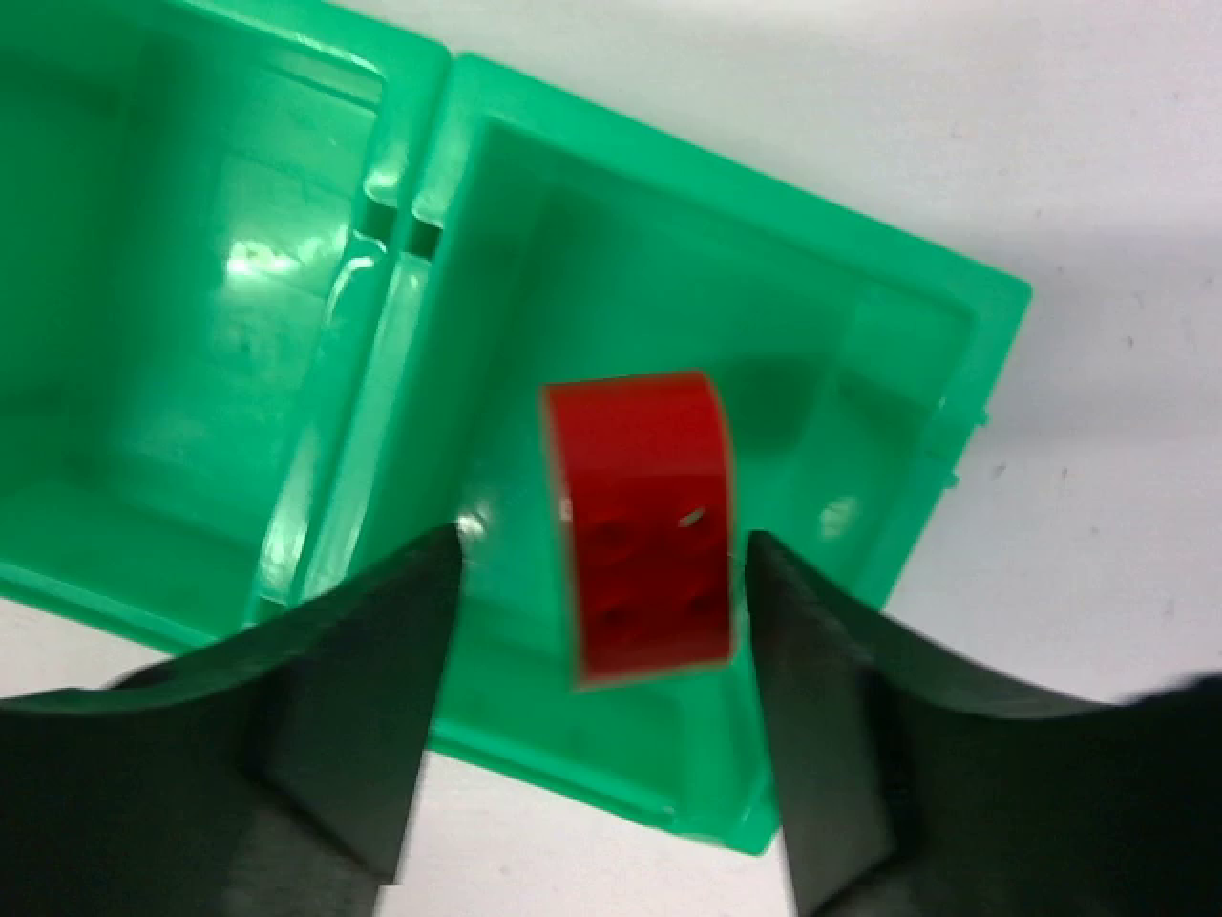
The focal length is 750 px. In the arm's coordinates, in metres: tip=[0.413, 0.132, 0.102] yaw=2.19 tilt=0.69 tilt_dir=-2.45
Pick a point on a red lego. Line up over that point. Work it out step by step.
Red lego: pixel (638, 526)
Where the gripper would land: (599, 547)
Error right in the image ≈ 0.009 m
Error up in the image ≈ 0.007 m
Image right, in the arm's axes = (cos(yaw), sin(yaw)) = (cos(2.19), sin(2.19)) = (-0.580, 0.814)
Image up, in the arm's axes = (-sin(yaw), cos(yaw)) = (-0.814, -0.580)
Move = error right × image right + error up × image up = 0.009 × (-0.580, 0.814) + 0.007 × (-0.814, -0.580) = (-0.011, 0.003) m
New position = tip + move = (0.413, 0.132) + (-0.011, 0.003) = (0.402, 0.135) m
Distance to move = √((-0.011)² + 0.003²) = 0.011 m
Lined up to begin with (within 0.02 m)? 0.011 < 0.02, so yes
